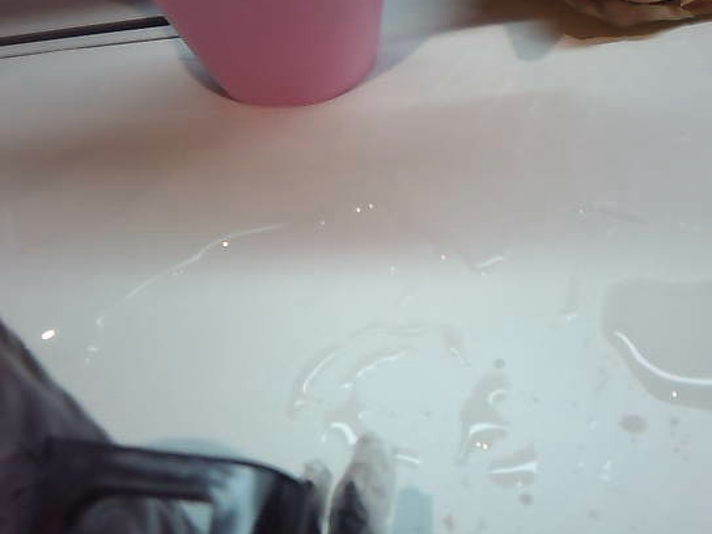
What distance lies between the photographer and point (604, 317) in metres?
0.169

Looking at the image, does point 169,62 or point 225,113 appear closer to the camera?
point 225,113

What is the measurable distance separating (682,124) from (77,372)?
23.0cm

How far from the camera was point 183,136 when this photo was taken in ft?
0.940

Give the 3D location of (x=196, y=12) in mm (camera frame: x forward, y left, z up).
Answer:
(252, 66, 106)

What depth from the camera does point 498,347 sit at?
170 millimetres

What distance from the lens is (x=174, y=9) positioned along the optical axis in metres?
0.260

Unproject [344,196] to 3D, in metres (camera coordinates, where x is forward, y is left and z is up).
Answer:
(0.232, 0.004, 0.027)

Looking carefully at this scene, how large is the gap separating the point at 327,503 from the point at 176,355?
74 mm

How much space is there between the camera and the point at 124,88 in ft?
1.099

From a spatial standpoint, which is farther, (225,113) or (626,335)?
(225,113)

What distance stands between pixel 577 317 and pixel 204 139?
190 mm

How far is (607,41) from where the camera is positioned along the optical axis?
0.873ft

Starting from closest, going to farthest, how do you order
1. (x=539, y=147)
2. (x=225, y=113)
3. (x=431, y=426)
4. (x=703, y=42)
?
1. (x=431, y=426)
2. (x=539, y=147)
3. (x=703, y=42)
4. (x=225, y=113)

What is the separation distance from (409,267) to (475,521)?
85mm

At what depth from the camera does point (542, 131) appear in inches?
9.15

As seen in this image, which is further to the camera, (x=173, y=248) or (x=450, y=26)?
(x=450, y=26)

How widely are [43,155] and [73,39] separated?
0.137 metres

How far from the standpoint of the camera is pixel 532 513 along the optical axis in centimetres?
13.8

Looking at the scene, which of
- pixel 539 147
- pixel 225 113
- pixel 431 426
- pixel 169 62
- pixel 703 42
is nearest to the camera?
pixel 431 426

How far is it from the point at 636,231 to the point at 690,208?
0.065ft

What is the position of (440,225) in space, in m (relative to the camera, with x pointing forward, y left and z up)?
(0.209, -0.030, 0.015)

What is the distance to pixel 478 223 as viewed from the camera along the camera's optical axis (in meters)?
0.206
